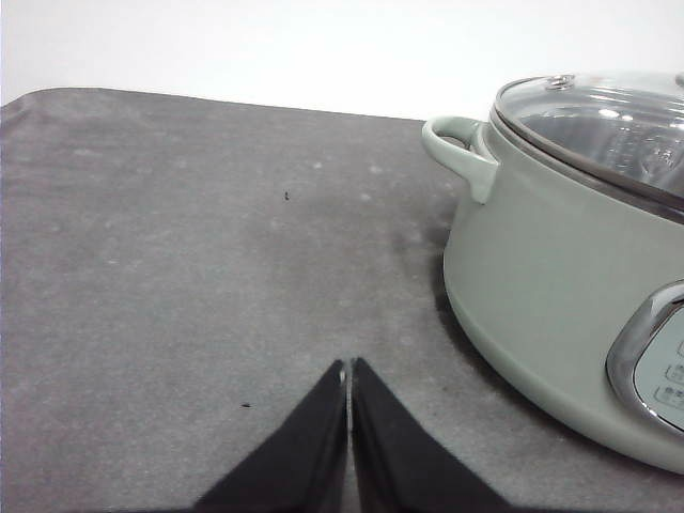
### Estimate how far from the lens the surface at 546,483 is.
approximately 238 mm

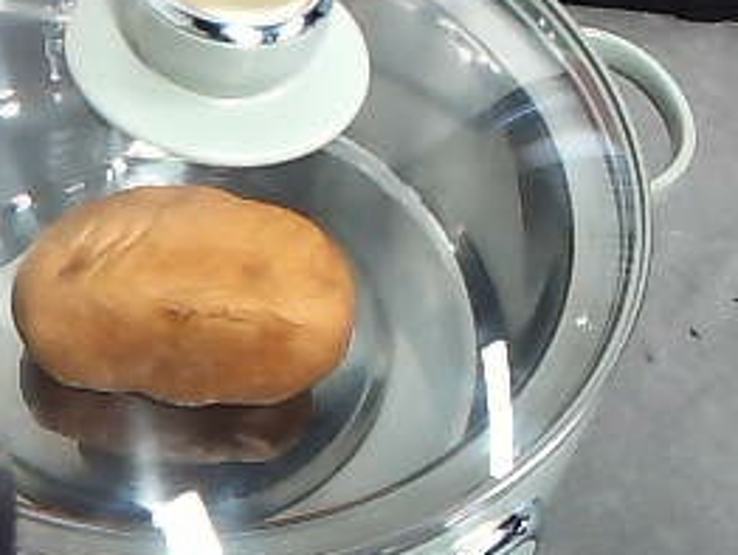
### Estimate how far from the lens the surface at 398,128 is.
approximately 438 mm

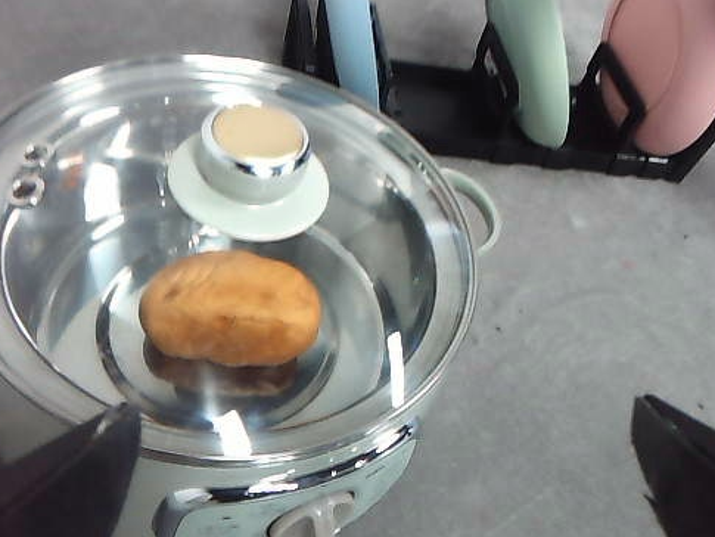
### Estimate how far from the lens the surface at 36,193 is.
approximately 321 mm

